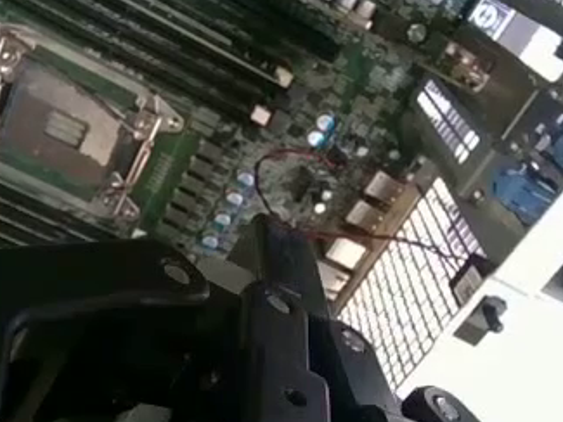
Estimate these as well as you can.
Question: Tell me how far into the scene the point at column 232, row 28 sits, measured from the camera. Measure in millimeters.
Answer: About 325 mm

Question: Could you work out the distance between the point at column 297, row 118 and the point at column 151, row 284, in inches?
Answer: About 9.9 in

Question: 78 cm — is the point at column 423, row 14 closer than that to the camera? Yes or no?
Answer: Yes

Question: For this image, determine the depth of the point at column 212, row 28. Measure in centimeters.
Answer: About 32.4 cm

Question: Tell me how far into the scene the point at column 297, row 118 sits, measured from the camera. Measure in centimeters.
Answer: About 34.5 cm

